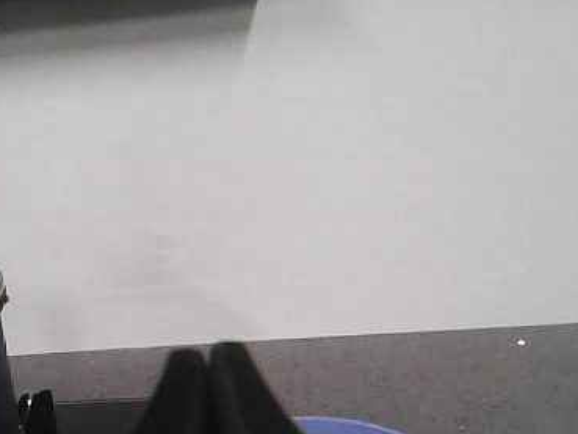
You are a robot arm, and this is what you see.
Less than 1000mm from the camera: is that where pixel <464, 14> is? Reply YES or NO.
YES

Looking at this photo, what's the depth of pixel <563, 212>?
635mm, roughly.

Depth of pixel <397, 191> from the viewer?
It's 633mm away.

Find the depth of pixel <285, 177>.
Looks like 629mm.

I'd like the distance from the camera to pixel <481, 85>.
Roughly 604mm from the viewpoint.

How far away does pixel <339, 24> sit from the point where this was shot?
Depth: 591mm.

